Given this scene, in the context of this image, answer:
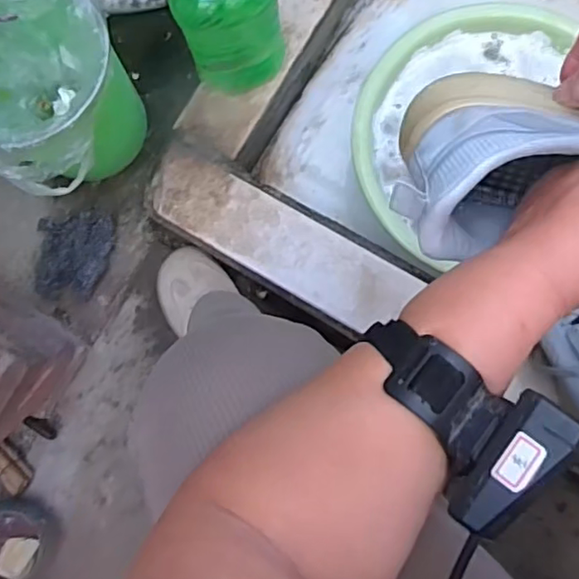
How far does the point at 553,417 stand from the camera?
0.28 meters

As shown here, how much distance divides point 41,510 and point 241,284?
0.39m

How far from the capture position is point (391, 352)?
30.3 cm

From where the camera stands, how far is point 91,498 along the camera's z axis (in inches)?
31.74

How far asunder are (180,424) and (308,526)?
0.11m

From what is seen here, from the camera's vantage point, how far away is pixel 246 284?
0.83 metres

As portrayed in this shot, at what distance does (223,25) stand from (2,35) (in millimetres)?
282

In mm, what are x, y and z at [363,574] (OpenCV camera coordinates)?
(33, 127, 281)

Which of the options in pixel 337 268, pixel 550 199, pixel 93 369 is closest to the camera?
pixel 550 199

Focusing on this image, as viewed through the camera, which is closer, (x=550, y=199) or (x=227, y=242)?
(x=550, y=199)

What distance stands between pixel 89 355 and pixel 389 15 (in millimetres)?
665

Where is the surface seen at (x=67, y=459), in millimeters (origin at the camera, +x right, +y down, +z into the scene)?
(-295, 223, 812)

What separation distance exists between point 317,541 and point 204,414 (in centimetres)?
10.2

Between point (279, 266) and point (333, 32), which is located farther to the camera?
point (333, 32)

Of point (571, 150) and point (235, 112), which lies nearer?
point (571, 150)

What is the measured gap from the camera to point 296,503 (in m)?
0.27

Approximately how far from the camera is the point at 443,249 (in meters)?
0.34

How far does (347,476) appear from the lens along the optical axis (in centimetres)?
27.2

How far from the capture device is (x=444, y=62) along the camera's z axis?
752 mm

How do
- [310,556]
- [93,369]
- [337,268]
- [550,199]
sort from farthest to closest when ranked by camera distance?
1. [93,369]
2. [337,268]
3. [550,199]
4. [310,556]

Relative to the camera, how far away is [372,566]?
0.929ft

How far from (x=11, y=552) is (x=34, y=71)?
610 mm

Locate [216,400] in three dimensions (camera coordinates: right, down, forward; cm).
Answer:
(-4.2, 6.2, 35.1)
